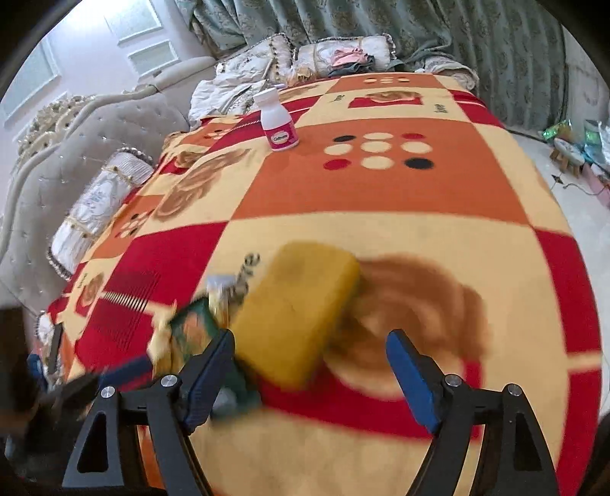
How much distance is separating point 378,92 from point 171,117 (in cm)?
126.2

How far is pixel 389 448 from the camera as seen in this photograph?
10.1cm

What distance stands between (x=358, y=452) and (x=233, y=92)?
65.31 inches

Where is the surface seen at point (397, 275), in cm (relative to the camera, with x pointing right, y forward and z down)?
(6.6, 16.3, 0.3)

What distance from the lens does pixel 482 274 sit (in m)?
0.14

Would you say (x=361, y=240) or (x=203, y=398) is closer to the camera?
(x=203, y=398)

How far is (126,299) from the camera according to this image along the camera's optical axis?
0.25 metres

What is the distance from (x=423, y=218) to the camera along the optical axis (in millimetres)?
184

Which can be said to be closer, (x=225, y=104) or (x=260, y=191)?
(x=260, y=191)

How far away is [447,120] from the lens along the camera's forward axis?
0.28 metres

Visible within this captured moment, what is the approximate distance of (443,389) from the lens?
66mm

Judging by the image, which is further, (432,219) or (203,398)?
(432,219)

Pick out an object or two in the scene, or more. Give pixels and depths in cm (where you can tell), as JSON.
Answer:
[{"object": "cracker wrapper", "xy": [192, 327], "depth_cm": 15.3}, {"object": "padded headboard", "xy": [76, 152]}, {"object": "bottle", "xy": [276, 122], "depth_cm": 30.2}, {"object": "sponge", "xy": [297, 309], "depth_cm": 13.9}]

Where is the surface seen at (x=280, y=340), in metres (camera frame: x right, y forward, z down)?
(-0.015, 0.131, 0.040)

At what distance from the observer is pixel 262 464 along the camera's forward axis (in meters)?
0.11

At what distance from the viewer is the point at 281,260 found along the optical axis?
16.7 cm

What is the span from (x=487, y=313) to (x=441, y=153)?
0.681ft

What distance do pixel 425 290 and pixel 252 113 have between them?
69.7 centimetres
